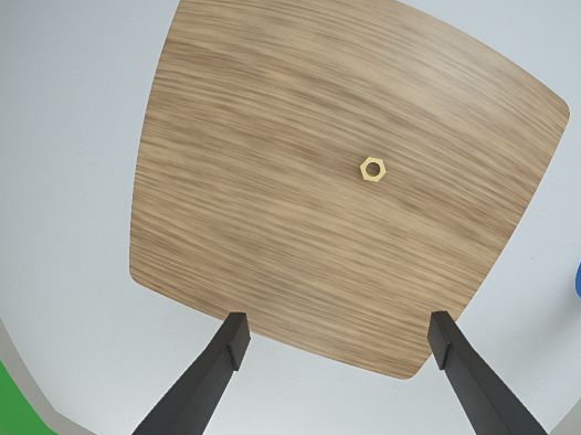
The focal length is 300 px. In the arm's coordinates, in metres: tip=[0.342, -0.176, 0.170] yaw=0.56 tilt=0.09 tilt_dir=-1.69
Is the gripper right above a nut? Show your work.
Nut: at (376, 176)
Spot straight below the gripper: (348, 207)
Error right in the picture ≈ 0.024 m
Error up in the picture ≈ 0.030 m
Picture right, in the arm's axes = (cos(yaw), sin(yaw)) = (cos(0.56), sin(0.56)) = (0.847, 0.531)
Picture up, in the arm's axes = (-sin(yaw), cos(yaw)) = (-0.531, 0.847)
Move = error right × picture right + error up × picture up = 0.024 × (0.847, 0.531) + 0.030 × (-0.531, 0.847) = (0.004, 0.038) m
New position = tip + move = (0.342, -0.176) + (0.004, 0.038) = (0.346, -0.138) m
Distance to move = √(0.004² + 0.038²) = 0.038 m
Lined up (within 0.02 m)? 0.038 ≥ 0.02, so no
